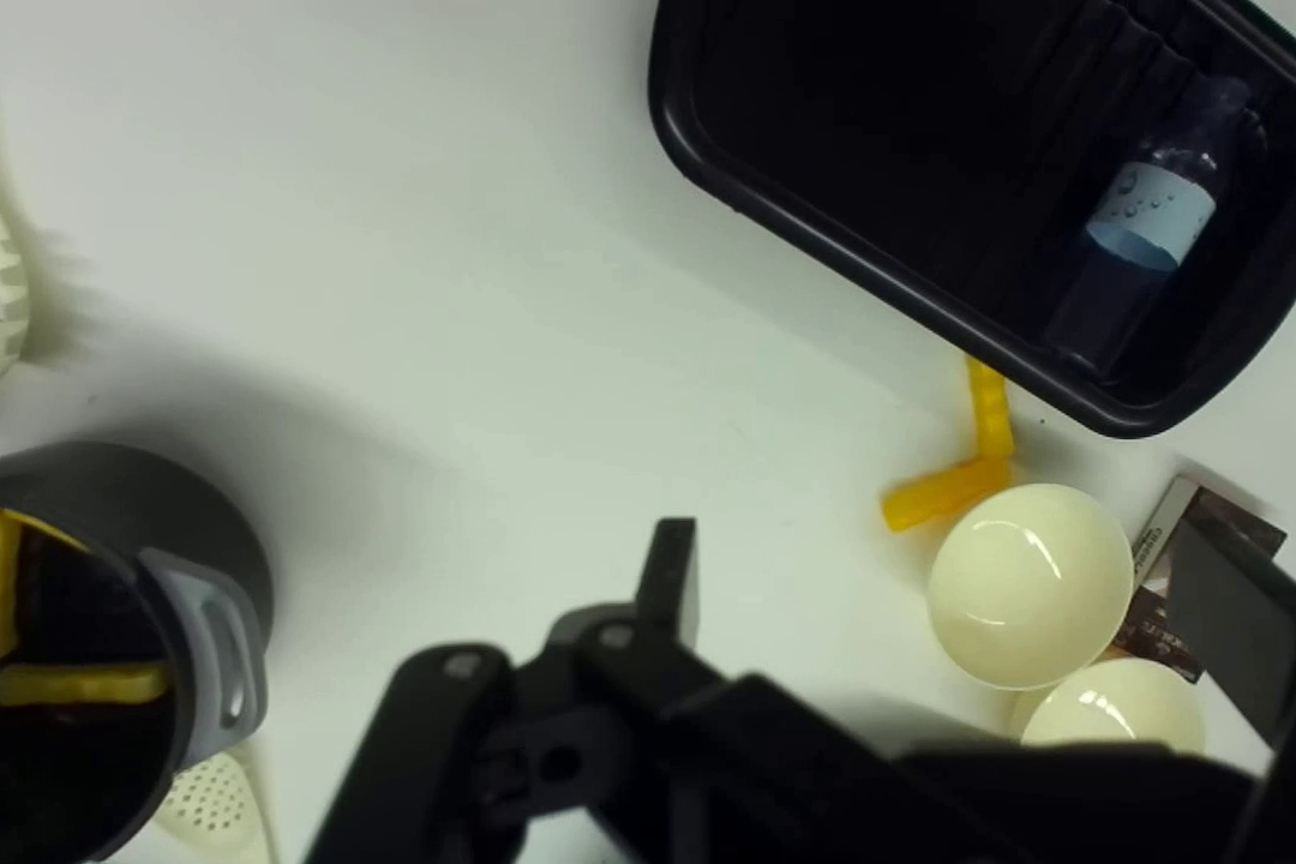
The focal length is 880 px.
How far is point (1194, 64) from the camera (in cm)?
33.1
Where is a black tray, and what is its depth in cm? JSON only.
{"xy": [913, 130], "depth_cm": 32.4}
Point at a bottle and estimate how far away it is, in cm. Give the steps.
Pixel: (1153, 214)
Opposite edges: (1063, 356), (1236, 79)
Apparent size = √((1236 − 1063)² + (356 − 79)²) = 327 px
Actual size ≈ 11.8 cm
Distance = focal length × actual size / apparent size = 880 × 11.8 / 327 = 31.8 cm
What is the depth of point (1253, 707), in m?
0.132
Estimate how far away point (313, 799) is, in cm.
34.4
